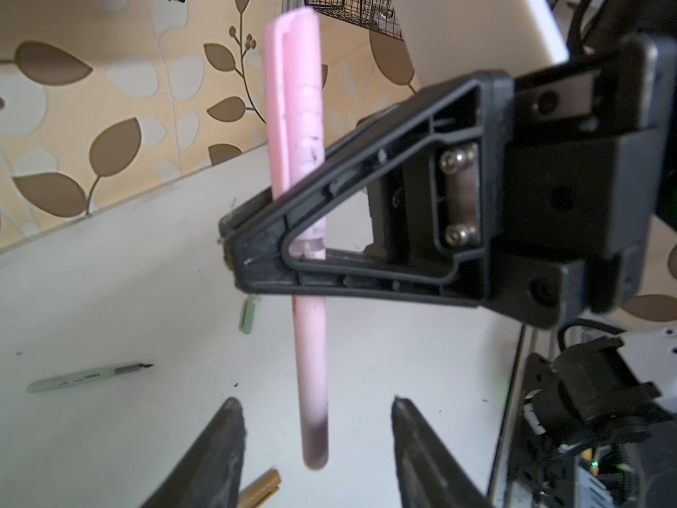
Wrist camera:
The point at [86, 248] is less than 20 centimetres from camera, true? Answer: no
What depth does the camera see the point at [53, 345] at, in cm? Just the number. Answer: 32.7
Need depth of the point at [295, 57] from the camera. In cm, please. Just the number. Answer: 7.2
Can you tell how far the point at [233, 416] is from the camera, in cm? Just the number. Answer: 8.1
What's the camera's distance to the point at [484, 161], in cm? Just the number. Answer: 8.3
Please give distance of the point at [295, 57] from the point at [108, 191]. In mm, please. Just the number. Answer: 607
